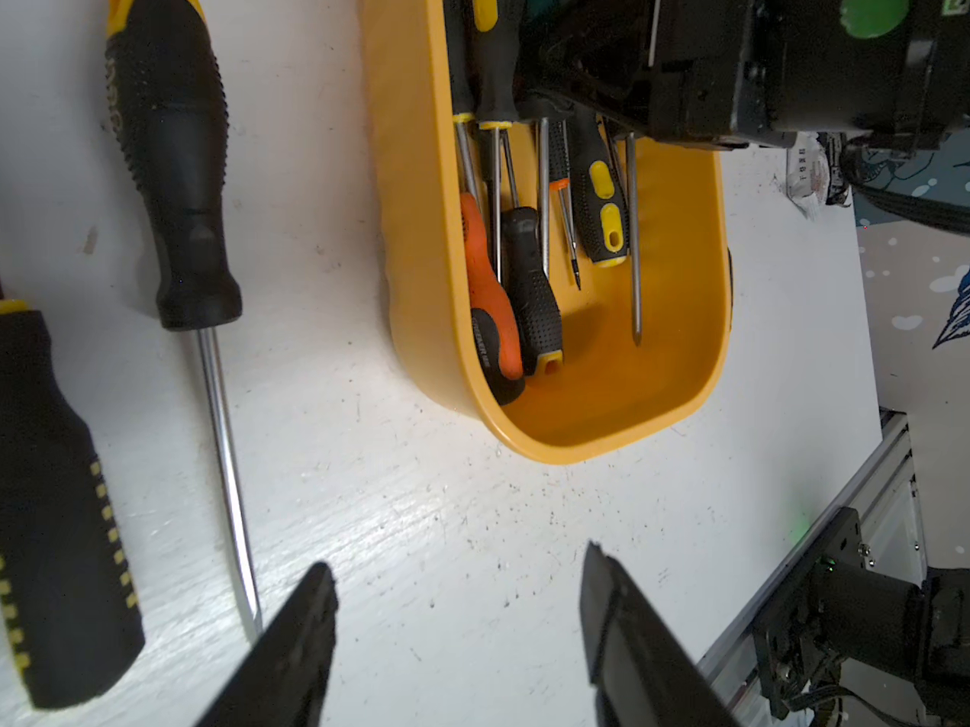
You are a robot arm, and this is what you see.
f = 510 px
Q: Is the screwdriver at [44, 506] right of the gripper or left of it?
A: left
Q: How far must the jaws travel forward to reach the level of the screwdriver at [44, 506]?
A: 0.9 inches
